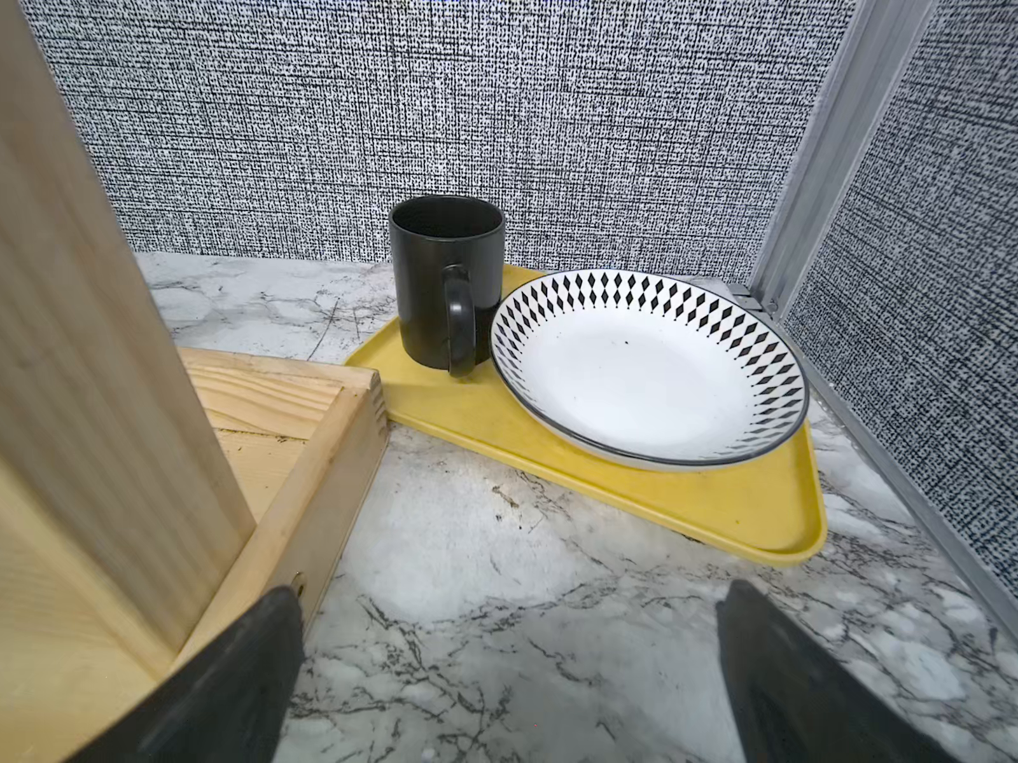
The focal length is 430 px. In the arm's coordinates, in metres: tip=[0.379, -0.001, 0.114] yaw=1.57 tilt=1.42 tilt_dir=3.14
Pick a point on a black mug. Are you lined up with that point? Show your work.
Black mug: at (448, 242)
Going straight down, the gripper lands at: (501, 762)
Gap right in the picture: about -0.038 m
Gap up in the picture: about 0.199 m
Picture right, in the arm's axes = (cos(yaw), sin(yaw)) = (cos(1.57), sin(1.57)) = (0.001, 1.000)
Picture up, in the arm's axes = (-sin(yaw), cos(yaw)) = (-1.000, 0.001)
Move = gap right * picture right + gap up * picture up = -0.038 * (0.001, 1.000) + 0.199 * (-1.000, 0.001) = (-0.199, -0.038) m
Goal = tip + move = (0.379, -0.001) + (-0.199, -0.038) = (0.180, -0.039) m
Distance to move = sqrt((-0.199)^2 + (-0.038)^2) = 0.203 m
Lined up (within 0.02 m)? 0.203 >= 0.02, so no
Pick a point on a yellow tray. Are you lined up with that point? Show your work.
Yellow tray: at (749, 507)
Going straight down, the gripper lands at: (501, 762)
Gap right in the picture: about 0.133 m
Gap up in the picture: about 0.102 m
Picture right, in the arm's axes = (cos(yaw), sin(yaw)) = (cos(1.57), sin(1.57)) = (0.001, 1.000)
Picture up, in the arm's axes = (-sin(yaw), cos(yaw)) = (-1.000, 0.001)
Move = gap right * picture right + gap up * picture up = 0.133 * (0.001, 1.000) + 0.102 * (-1.000, 0.001) = (-0.102, 0.133) m
Goal = tip + move = (0.379, -0.001) + (-0.102, 0.133) = (0.277, 0.132) m
Distance to move = sqrt((-0.102)^2 + 0.133^2) = 0.168 m
Lined up (within 0.02 m)? 0.168 >= 0.02, so no
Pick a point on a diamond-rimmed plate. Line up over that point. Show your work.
Diamond-rimmed plate: at (635, 361)
Going straight down, the gripper lands at: (501, 762)
Gap right in the picture: about 0.095 m
Gap up in the picture: about 0.218 m
Picture right, in the arm's axes = (cos(yaw), sin(yaw)) = (cos(1.57), sin(1.57)) = (0.001, 1.000)
Picture up, in the arm's axes = (-sin(yaw), cos(yaw)) = (-1.000, 0.001)
Move = gap right * picture right + gap up * picture up = 0.095 * (0.001, 1.000) + 0.218 * (-1.000, 0.001) = (-0.218, 0.095) m
Goal = tip + move = (0.379, -0.001) + (-0.218, 0.095) = (0.161, 0.094) m
Distance to move = sqrt((-0.218)^2 + 0.095^2) = 0.238 m
Lined up before moving (within 0.02 m)? 0.238 >= 0.02, so no
